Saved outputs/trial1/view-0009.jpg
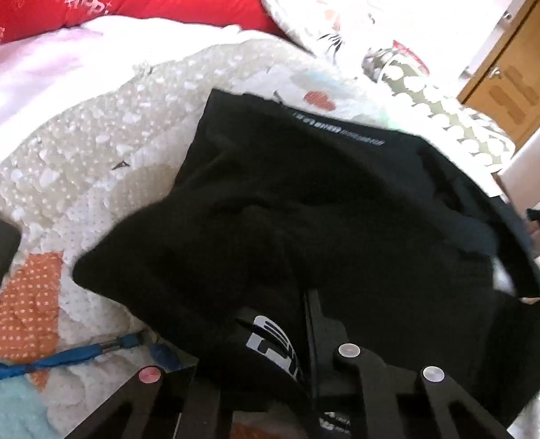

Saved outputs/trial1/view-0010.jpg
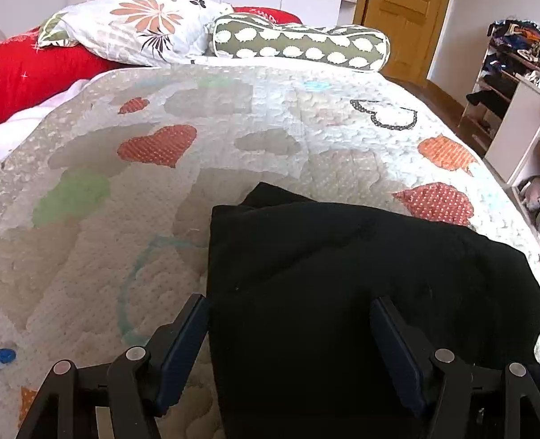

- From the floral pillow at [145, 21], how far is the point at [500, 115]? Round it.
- 206 centimeters
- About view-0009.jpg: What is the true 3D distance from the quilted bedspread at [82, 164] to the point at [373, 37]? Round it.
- 75 centimeters
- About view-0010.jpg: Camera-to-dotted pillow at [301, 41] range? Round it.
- 51 centimeters
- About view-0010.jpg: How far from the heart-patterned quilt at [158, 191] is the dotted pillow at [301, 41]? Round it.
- 49 centimeters
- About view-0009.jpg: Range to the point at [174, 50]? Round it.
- 33 centimeters
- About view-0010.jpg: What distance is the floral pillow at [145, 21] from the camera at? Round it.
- 45 centimeters
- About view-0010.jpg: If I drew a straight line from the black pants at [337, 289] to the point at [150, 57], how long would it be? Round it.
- 59 centimeters
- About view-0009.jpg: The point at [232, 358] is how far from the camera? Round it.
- 8 centimeters
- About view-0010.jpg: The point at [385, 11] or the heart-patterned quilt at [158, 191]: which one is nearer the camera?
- The heart-patterned quilt at [158, 191]
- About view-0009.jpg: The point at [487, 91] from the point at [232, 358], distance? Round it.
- 305 centimeters
